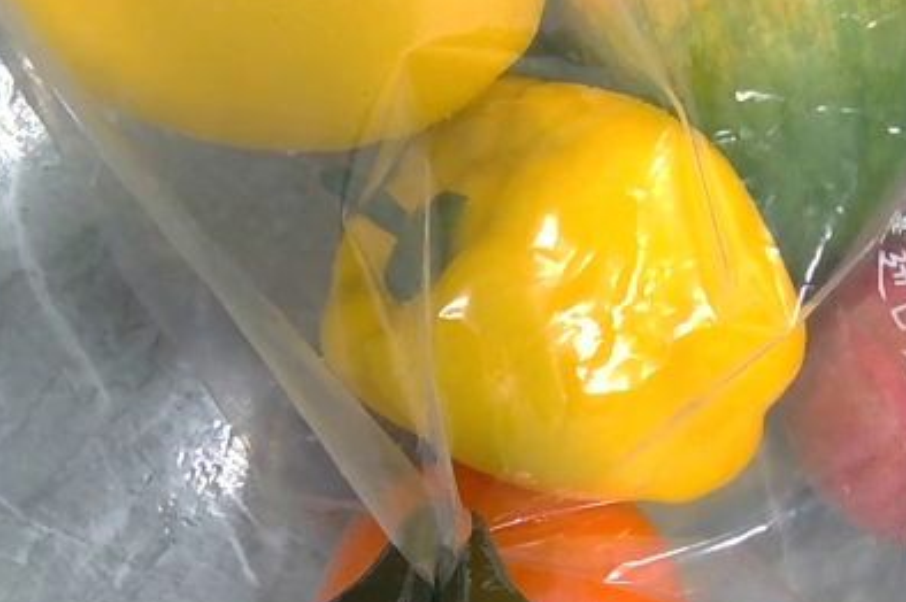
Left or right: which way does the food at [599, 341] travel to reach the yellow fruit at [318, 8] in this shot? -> left
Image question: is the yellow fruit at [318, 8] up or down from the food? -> up
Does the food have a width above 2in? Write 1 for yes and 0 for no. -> 1
